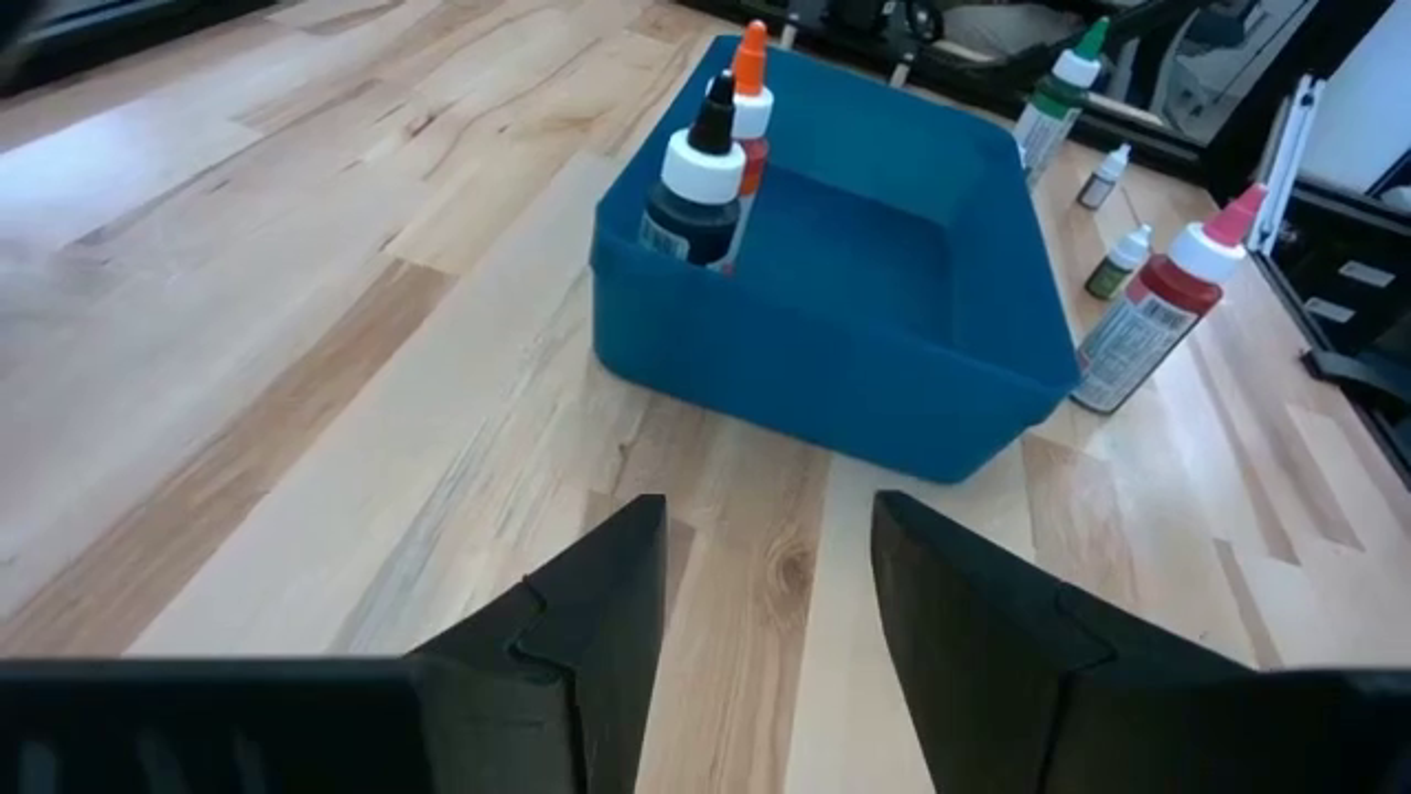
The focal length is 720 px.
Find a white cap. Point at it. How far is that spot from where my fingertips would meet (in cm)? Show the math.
Where the fingertips would meet: pixel (776, 529), depth: about 11.0 cm
White cap: pixel (702, 175), depth: about 23.7 cm
Forward = object depth - fingertip depth = 23.7 - 11.0 = 12.7 cm
Right of the fingertips: about -1.3 cm
Down from the fingertips: about -9.5 cm
Distance = sqrt(forward^2 + right^2 + down^2) = sqrt(12.7^2 + (-1.3)^2 + (-9.5)^2) = 15.9 cm
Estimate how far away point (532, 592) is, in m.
0.07
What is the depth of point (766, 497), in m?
0.27
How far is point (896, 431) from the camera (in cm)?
28.1
